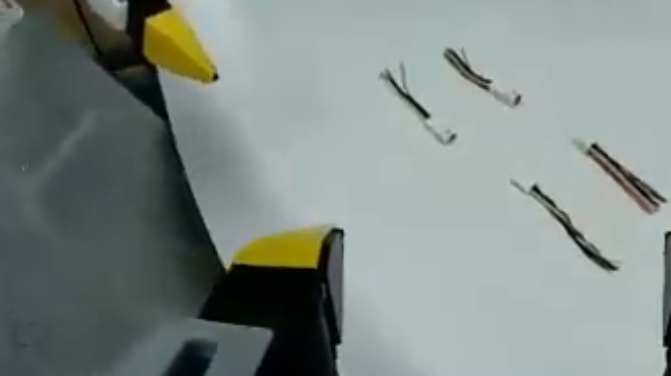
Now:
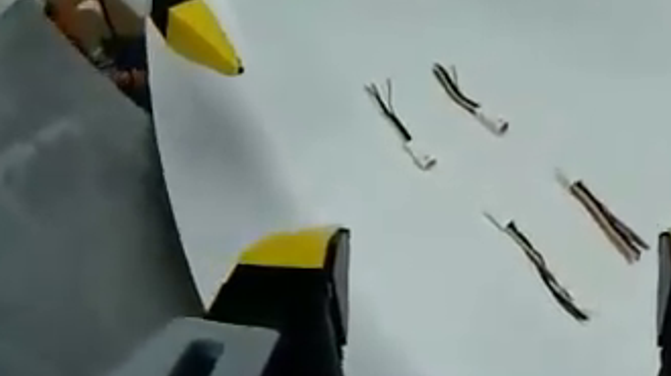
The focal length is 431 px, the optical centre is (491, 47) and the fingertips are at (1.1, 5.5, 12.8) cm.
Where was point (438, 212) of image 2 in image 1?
[460, 181]
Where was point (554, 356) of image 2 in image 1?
[587, 307]
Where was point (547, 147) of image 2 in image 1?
[561, 115]
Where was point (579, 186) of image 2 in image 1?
[595, 148]
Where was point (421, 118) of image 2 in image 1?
[438, 98]
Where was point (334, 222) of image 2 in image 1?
[337, 215]
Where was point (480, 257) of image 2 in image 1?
[505, 219]
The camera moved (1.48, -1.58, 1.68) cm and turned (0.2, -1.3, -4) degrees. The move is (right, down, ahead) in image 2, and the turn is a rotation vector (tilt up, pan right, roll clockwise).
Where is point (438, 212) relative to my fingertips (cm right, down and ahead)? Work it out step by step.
Match in image 1: (460, 181)
Lens distortion: too large to triangulate
Depth ≈ 25.8 cm
Right of the camera ≈ -3.4 cm
Down from the camera ≈ 10.5 cm
Offset = (right, down, depth) - fingertips = (-3.4, 10.5, 25.8) - (1.1, 5.5, 12.8) = (-4.5, 5.0, 13.0) cm
Would closing now pinch that exact spot? no
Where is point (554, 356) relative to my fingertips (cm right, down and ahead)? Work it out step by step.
Match in image 1: (587, 307)
Lens distortion: too large to triangulate
Depth ≈ 18.3 cm
Right of the camera ≈ 3.3 cm
Down from the camera ≈ 16.4 cm
Offset = (right, down, depth) - fingertips = (3.3, 16.4, 18.3) - (1.1, 5.5, 12.8) = (2.2, 10.9, 5.5) cm
Would closing now pinch that exact spot? no
